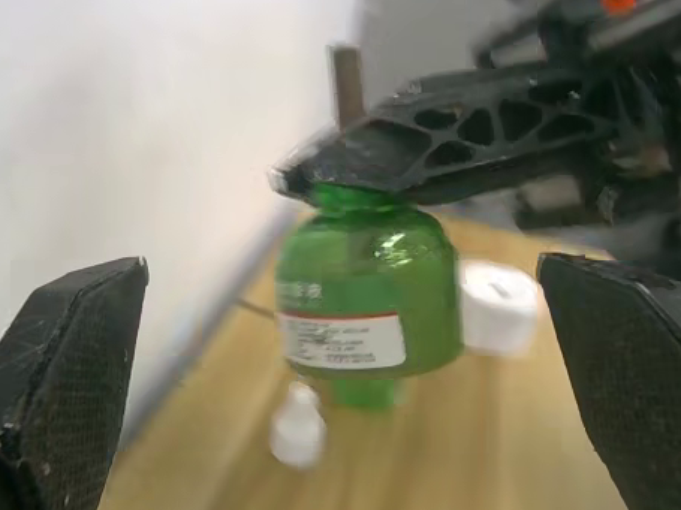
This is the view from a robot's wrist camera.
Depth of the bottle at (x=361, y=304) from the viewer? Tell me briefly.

Somewhere near 134 mm.

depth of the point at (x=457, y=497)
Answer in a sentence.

I'd estimate 317 mm.

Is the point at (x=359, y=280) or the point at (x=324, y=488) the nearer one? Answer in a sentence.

It looks like the point at (x=359, y=280) is nearer.

